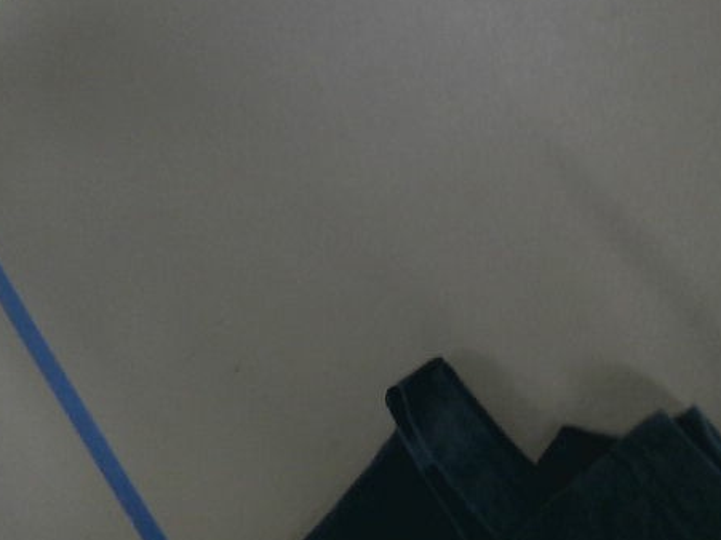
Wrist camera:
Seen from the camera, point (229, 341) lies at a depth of 30 centimeters.
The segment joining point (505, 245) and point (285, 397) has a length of 11 centimeters.
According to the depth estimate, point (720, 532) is 23 centimeters from the camera.
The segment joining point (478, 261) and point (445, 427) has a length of 6 centimeters.
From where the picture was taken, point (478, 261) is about 28 centimeters away.
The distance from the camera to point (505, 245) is 27 centimeters.
